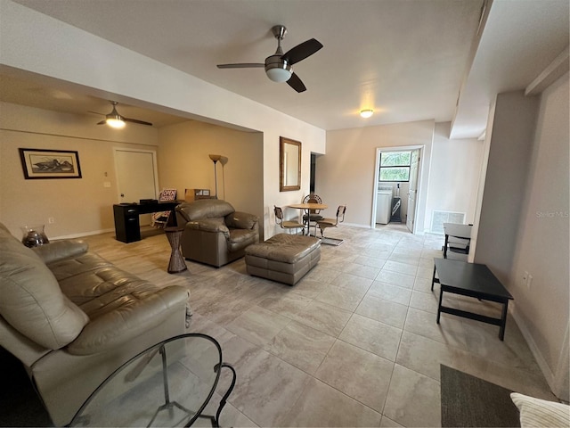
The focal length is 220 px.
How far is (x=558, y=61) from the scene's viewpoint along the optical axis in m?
1.67

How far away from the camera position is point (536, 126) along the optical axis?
87.4 inches

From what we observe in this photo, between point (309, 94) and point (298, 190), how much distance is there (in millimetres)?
2380

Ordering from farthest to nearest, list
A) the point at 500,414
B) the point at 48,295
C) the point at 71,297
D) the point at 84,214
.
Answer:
the point at 84,214, the point at 71,297, the point at 500,414, the point at 48,295

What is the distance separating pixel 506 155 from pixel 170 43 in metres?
3.76

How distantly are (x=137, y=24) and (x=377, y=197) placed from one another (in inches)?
231

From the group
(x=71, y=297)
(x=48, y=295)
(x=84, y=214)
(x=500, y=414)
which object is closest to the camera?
(x=48, y=295)

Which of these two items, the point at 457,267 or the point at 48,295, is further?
the point at 457,267

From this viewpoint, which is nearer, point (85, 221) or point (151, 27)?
point (151, 27)

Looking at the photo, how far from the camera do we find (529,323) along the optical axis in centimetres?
193

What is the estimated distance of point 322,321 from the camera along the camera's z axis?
2158mm

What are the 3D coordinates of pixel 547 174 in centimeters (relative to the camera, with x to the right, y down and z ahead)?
(229, -35, 193)

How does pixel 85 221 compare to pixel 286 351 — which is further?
pixel 85 221

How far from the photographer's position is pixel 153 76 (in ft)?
8.50

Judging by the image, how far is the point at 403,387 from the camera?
1.49 m

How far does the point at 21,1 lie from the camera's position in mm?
1709

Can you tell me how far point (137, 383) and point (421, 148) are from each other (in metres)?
6.18

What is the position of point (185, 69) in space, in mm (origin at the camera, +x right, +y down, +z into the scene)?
(-1264, -1831, 2814)

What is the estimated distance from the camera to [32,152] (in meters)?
4.36

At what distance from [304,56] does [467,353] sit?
2843 mm

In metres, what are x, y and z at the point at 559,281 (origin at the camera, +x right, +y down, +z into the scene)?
(1.96, 0.48, 1.58)

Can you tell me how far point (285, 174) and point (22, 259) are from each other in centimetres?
420

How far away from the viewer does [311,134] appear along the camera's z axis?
5758mm
